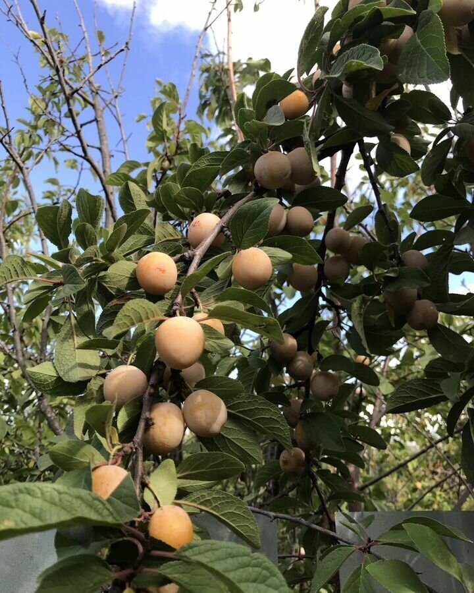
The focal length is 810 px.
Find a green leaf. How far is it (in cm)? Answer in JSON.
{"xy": [228, 513], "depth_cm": 45.7}
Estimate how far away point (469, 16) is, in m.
0.621
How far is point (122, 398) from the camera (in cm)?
49.4
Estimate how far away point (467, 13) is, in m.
0.618
